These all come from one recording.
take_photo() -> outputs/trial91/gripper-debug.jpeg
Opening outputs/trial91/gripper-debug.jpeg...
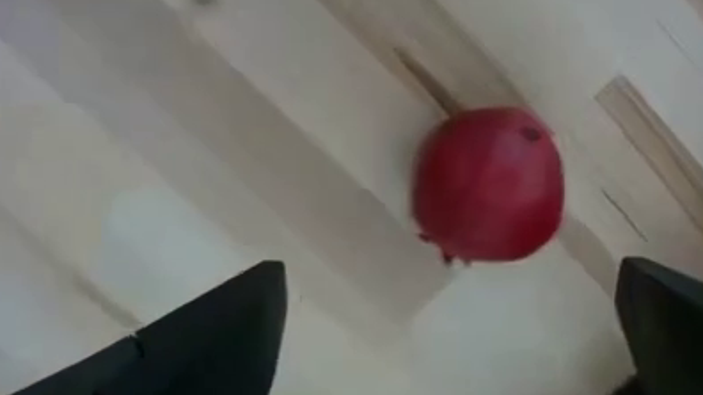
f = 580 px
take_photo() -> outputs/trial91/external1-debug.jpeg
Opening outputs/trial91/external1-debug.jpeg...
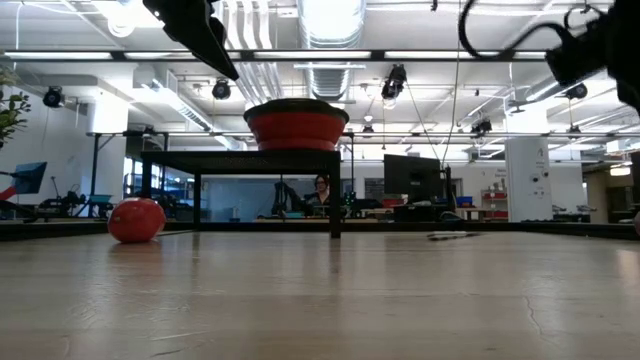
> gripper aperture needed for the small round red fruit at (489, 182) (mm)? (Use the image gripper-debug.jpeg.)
45
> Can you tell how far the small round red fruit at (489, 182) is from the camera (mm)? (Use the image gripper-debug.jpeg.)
165
